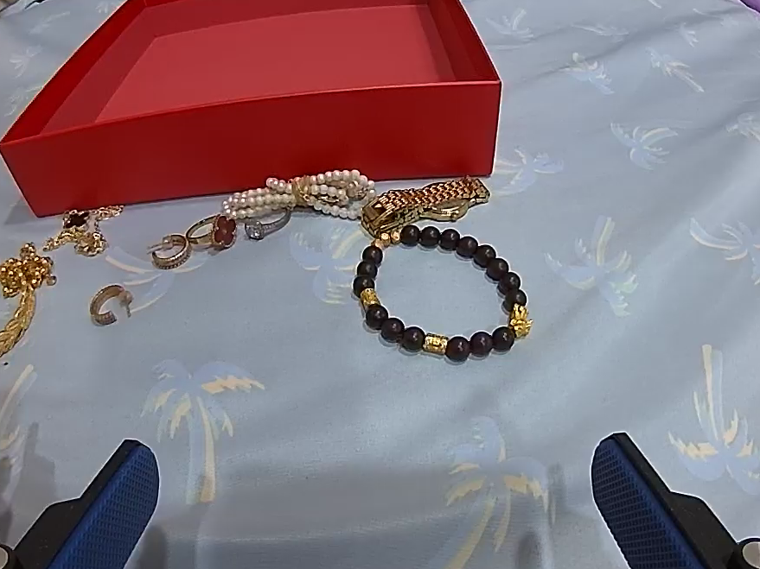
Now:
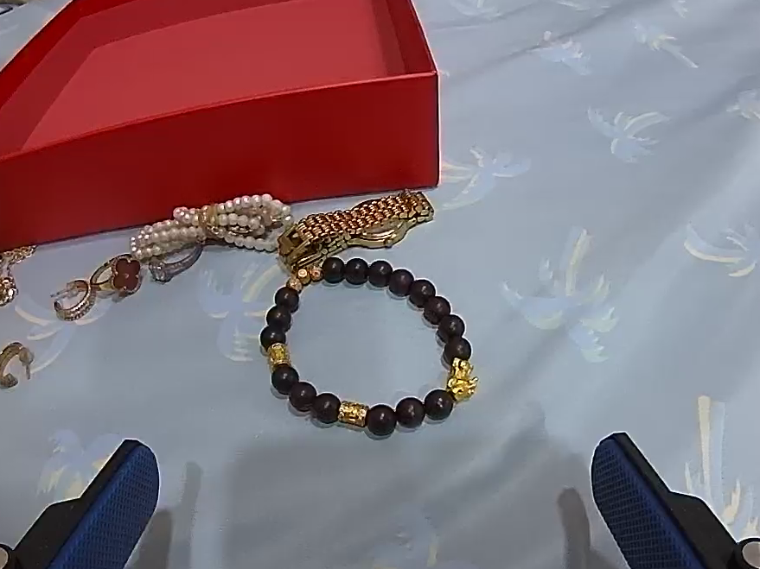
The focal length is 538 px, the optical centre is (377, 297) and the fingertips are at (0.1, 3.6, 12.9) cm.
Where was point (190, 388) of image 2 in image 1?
[290, 324]
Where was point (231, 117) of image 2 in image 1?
[305, 107]
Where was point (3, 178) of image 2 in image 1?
[87, 143]
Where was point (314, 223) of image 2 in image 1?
[394, 196]
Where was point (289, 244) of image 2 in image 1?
[372, 213]
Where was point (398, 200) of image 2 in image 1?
[460, 184]
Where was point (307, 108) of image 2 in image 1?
[377, 103]
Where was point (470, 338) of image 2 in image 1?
[525, 290]
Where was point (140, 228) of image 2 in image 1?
[227, 194]
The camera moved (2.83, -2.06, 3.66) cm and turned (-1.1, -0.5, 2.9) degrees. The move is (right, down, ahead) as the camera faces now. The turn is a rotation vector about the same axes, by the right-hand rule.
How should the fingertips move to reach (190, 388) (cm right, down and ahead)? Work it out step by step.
Same point in image 1: (290, 324)
Lens distortion: too large to triangulate
Estimated depth ≈ 15.7 cm
Right of the camera ≈ -5.8 cm
Down from the camera ≈ 2.8 cm
Offset = (right, down, depth) − fingertips = (-5.8, 2.8, 15.7) − (0.1, 3.6, 12.9) = (-5.9, -0.8, 2.8) cm
Between the fingers? no
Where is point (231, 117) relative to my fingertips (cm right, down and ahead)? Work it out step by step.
Same point in image 1: (305, 107)
Lens distortion: too large to triangulate
Estimated depth ≈ 17.5 cm
Right of the camera ≈ -5.1 cm
Down from the camera ≈ -6.3 cm
Offset = (right, down, depth) − fingertips = (-5.1, -6.3, 17.5) − (0.1, 3.6, 12.9) = (-5.2, -9.9, 4.6) cm
Between the fingers? no
